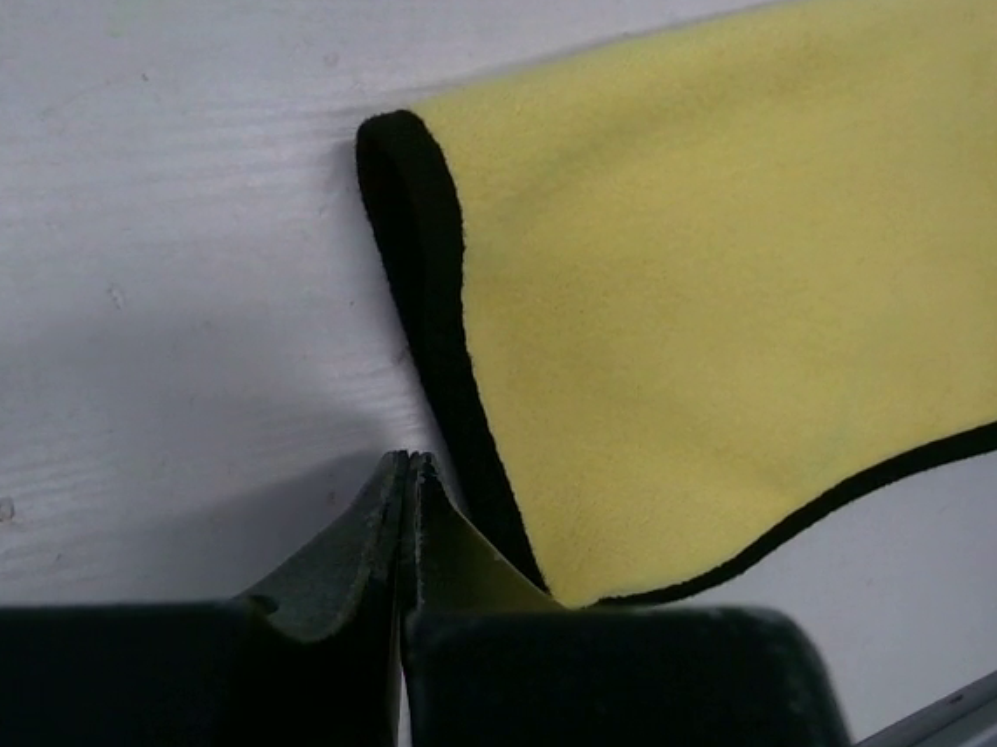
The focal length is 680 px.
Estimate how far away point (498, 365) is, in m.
0.168
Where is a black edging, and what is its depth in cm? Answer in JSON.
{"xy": [409, 191], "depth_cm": 14.8}
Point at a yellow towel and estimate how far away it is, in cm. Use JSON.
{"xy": [692, 255], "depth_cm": 18.8}
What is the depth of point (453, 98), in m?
0.158
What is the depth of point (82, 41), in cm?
12.9
